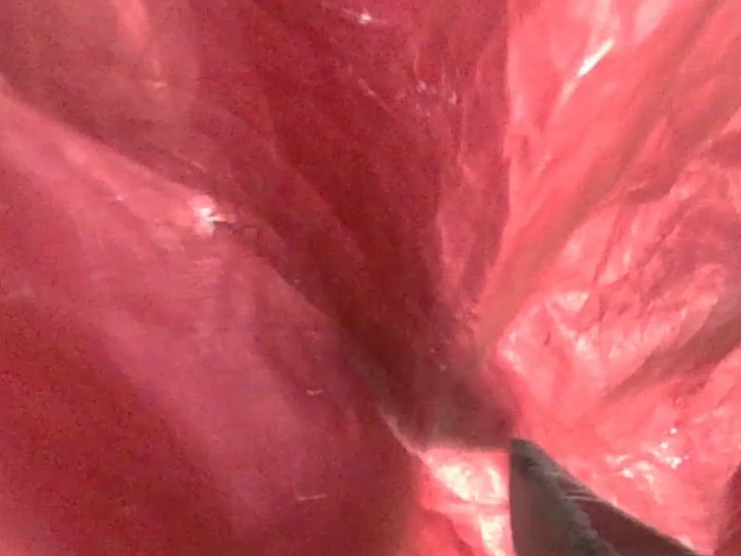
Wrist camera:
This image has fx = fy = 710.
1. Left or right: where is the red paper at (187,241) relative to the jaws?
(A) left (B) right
A
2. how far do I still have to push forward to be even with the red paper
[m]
0.025 m.
